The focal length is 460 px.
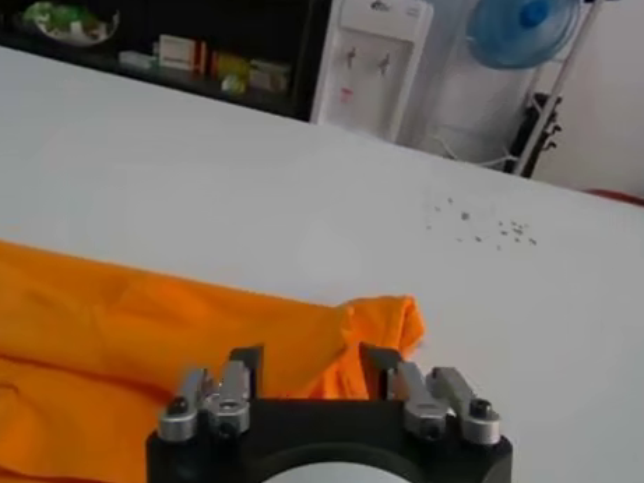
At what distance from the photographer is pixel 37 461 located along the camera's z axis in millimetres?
209

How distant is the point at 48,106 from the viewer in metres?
0.52

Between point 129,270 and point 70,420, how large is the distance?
11.3 cm

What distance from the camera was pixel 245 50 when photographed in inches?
71.18

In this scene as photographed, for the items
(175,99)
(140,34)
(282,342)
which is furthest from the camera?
(140,34)

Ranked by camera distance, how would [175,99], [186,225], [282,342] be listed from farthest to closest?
[175,99] → [186,225] → [282,342]

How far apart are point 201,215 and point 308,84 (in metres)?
1.42

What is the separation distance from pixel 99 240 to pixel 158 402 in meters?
0.15

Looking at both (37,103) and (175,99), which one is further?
(175,99)

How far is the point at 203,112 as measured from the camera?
1.936 feet

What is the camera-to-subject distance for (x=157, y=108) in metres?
0.57

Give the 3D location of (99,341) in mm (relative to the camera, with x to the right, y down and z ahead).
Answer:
(-135, 60, 267)

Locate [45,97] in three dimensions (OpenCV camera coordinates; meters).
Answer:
(-0.339, -0.177, 0.537)

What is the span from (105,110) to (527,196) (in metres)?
0.52

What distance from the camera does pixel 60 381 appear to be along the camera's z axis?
0.802 feet

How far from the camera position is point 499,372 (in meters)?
0.32

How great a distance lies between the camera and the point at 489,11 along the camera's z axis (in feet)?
4.43

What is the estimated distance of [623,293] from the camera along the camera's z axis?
0.43m

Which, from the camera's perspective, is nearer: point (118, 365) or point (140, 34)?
point (118, 365)

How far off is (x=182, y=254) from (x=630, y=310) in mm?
383

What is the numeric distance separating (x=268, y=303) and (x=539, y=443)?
0.19 metres

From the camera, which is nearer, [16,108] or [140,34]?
[16,108]

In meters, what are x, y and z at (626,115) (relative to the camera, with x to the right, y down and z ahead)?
(1.121, -0.467, 1.764)
